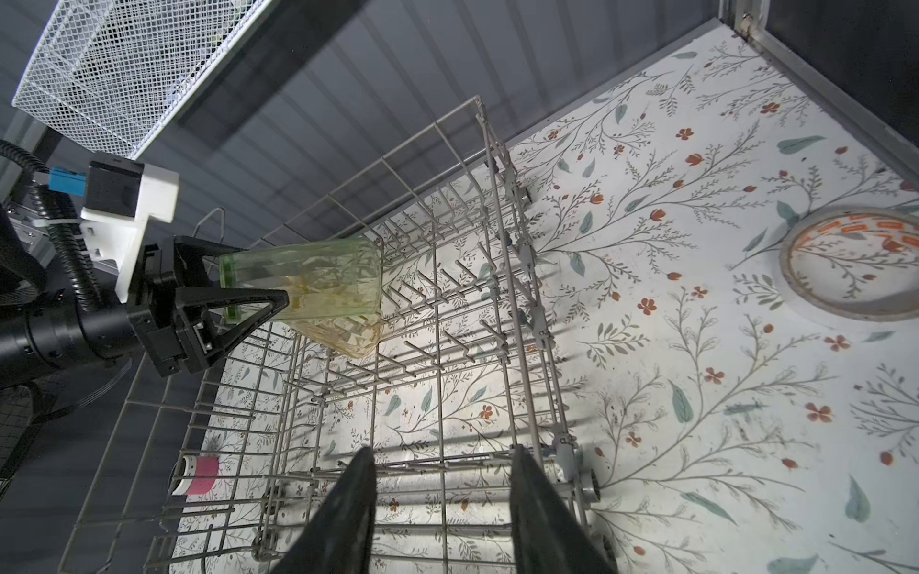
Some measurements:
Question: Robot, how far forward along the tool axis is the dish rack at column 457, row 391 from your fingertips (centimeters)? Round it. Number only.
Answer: 25

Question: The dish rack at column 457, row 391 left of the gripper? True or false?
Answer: False

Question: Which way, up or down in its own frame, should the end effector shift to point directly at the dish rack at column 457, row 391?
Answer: down

